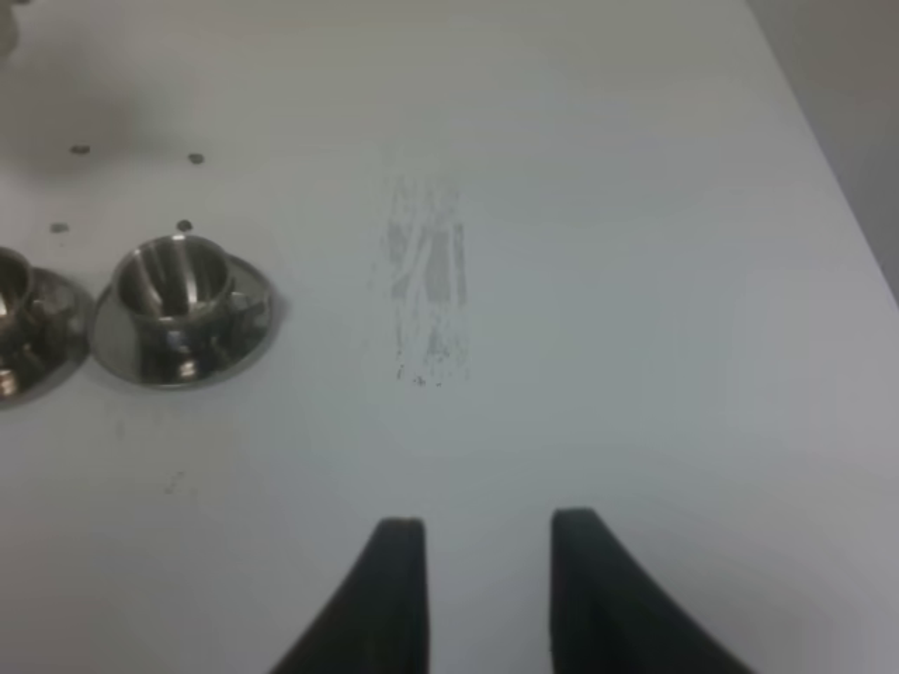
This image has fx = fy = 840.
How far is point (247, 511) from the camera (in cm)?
38.8
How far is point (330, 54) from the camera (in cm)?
62.0
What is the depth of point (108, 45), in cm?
61.9
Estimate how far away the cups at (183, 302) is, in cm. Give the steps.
Real span ≈ 6.2 cm
Opposite edges: (153, 241), (206, 346)
Span in pixels = √((206 - 153)² + (346 - 241)²) = 118 px
Distance from the camera = focal length × real span / span in pixels = 840 × 6.2 / 118 = 44.1 cm
